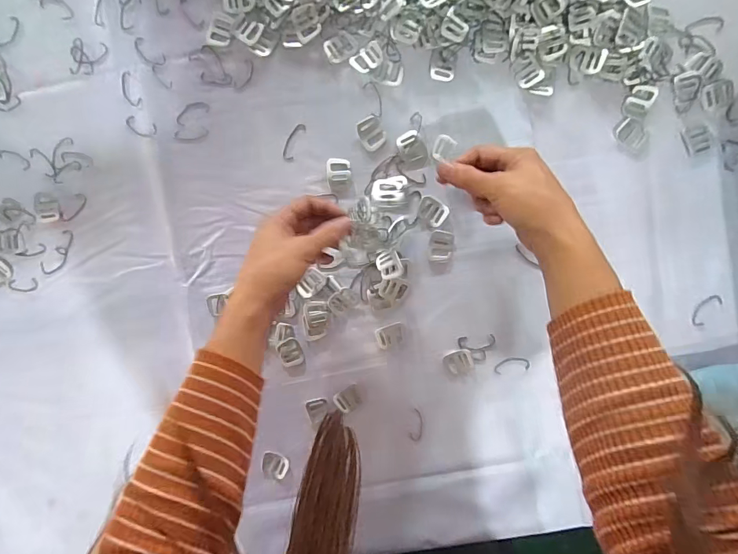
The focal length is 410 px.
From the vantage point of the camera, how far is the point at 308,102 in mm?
427

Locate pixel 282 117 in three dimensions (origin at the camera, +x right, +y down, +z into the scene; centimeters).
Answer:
(-9.3, -17.1, 42.9)

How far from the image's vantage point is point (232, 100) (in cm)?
42.5

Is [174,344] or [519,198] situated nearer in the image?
[519,198]

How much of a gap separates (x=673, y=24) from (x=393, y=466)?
545 millimetres

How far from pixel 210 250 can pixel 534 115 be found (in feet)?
1.22

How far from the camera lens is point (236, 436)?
0.30 m

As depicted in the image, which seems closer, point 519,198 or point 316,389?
point 519,198

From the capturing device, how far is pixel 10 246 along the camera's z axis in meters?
0.44

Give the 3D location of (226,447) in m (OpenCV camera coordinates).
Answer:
(-0.101, 0.120, 0.290)

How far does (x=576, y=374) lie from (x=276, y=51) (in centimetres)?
40.6

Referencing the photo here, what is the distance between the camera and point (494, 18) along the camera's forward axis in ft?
1.34

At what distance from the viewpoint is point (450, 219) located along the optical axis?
17.44 inches

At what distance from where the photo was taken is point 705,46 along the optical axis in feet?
1.40

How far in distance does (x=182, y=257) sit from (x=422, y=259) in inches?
10.39

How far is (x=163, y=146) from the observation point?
429mm

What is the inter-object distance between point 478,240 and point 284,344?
0.787ft

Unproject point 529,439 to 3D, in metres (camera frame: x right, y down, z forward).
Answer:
(0.177, 0.180, 0.481)

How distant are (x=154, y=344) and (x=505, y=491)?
0.43 metres

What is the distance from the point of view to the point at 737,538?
0.784 ft
